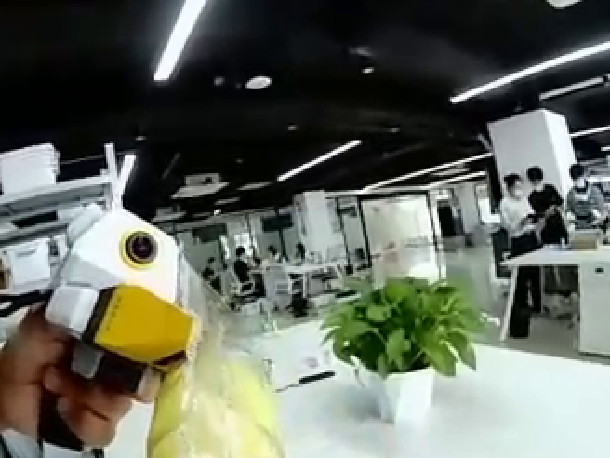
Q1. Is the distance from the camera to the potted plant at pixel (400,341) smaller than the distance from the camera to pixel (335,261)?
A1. Yes.

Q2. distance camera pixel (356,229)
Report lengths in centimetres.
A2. 610.1

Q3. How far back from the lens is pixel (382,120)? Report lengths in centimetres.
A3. 494.2

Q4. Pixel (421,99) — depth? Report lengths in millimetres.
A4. 4438

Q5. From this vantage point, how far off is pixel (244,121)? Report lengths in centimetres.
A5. 438.5

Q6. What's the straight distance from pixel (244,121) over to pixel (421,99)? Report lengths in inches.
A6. 83.3

